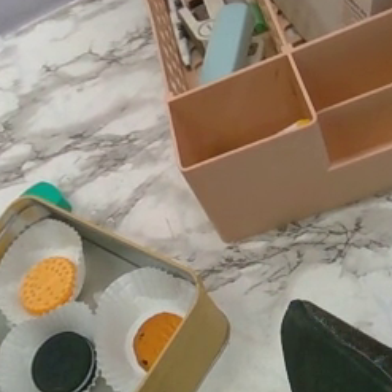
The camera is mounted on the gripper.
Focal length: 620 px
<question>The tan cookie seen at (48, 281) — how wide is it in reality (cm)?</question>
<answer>4.9 cm or so.</answer>
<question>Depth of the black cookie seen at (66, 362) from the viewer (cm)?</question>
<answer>I'd estimate 42.2 cm.</answer>
